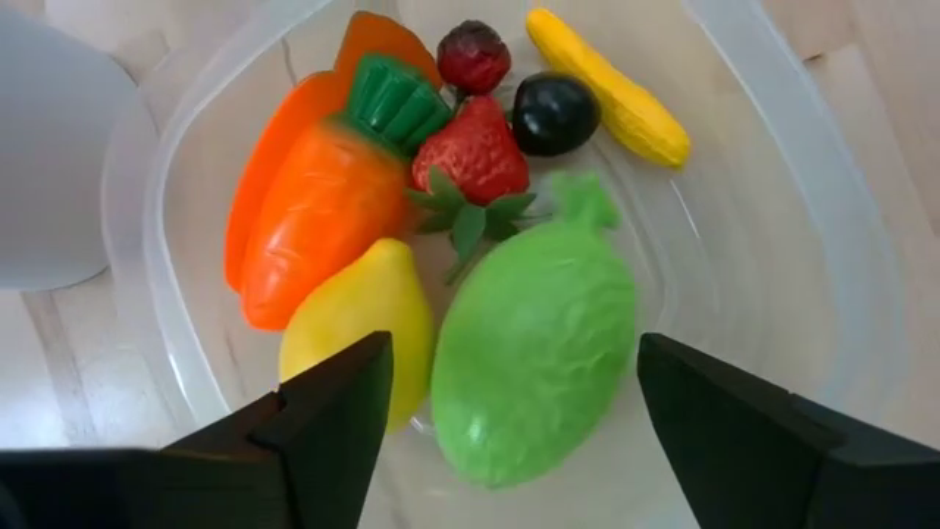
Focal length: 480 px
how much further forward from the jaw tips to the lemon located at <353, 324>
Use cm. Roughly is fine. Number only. 3
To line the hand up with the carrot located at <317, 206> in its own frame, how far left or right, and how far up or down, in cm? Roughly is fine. 6 left, 2 up
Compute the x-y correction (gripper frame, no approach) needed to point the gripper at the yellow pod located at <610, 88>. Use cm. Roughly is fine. 4 right, 6 up
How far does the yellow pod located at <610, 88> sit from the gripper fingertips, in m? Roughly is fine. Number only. 0.11
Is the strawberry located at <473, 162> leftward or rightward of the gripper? left
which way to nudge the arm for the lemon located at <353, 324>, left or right left
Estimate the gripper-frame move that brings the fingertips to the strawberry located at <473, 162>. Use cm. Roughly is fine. 1 left, 3 up, 7 forward
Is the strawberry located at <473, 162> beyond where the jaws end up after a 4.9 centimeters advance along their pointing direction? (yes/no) Yes
